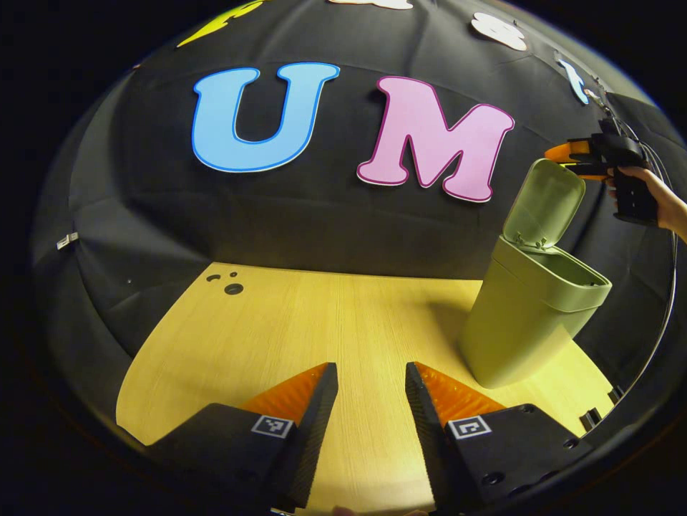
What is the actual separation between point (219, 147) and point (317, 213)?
0.980 ft

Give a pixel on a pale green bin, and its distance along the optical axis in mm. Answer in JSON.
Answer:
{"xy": [526, 322], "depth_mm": 243}

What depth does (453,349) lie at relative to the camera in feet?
1.345

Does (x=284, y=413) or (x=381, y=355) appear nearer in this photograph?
(x=284, y=413)

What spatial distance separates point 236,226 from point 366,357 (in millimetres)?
472

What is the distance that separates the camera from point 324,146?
428mm

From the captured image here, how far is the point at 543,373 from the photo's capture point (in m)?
0.302

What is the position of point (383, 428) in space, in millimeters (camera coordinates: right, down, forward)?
(50, 293, 251)

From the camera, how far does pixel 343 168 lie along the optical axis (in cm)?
46.3

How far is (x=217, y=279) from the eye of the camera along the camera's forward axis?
0.598 m

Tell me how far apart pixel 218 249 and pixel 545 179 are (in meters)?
0.815

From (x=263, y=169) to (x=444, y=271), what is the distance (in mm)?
594

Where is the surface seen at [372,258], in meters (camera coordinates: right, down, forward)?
(0.079, 0.001, 0.624)

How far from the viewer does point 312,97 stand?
0.355 metres

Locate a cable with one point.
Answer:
[671, 303]

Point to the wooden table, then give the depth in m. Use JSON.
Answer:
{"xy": [282, 336], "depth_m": 0.434}

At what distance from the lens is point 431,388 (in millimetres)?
96

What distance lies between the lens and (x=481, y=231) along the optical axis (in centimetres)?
56.1

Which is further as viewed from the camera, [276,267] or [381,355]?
[276,267]
